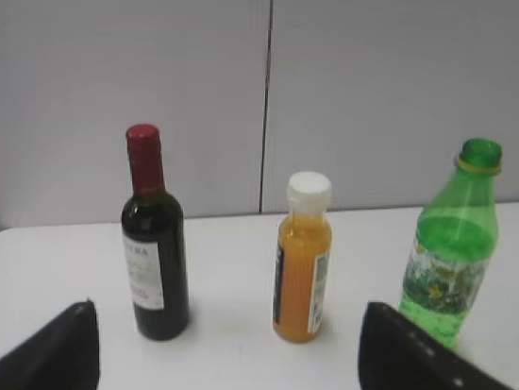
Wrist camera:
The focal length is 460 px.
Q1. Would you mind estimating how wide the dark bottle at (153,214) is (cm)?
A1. 5.6

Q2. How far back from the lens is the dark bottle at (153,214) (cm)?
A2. 42.8

